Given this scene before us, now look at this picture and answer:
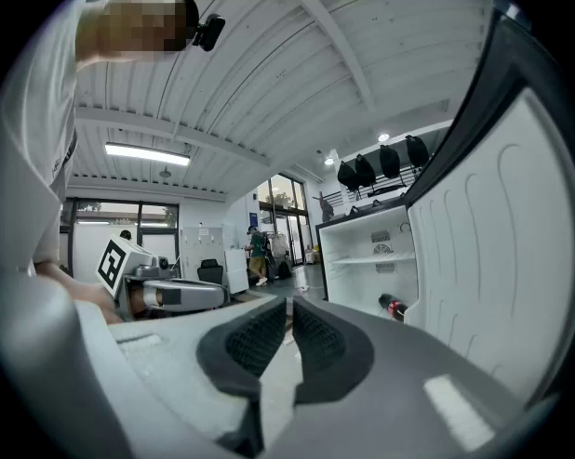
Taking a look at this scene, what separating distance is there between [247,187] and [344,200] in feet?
8.554

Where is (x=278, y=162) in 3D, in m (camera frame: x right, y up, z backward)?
(-0.166, 1.254, -2.443)

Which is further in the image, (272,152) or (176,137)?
(272,152)

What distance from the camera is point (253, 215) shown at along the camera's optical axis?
433.8 centimetres

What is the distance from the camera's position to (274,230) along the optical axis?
5.010 meters

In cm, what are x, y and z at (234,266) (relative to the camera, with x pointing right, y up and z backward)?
(-127.2, -87.8, -317.2)

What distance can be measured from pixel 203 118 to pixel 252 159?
105.3 centimetres

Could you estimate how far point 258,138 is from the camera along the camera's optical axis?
2.015 meters

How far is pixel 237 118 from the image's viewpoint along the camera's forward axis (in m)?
1.531

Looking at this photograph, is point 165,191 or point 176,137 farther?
point 165,191

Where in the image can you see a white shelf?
[372, 261]

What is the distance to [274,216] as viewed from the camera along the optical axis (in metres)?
5.056

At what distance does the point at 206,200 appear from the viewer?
11.084ft

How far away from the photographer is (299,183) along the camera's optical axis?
621.6 centimetres

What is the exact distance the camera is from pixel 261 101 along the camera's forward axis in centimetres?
134.4

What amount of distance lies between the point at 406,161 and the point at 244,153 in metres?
2.254

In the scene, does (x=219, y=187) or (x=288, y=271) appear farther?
(x=288, y=271)

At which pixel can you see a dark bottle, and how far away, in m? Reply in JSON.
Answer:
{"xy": [393, 307], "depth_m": 0.419}

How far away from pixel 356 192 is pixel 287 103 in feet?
4.806
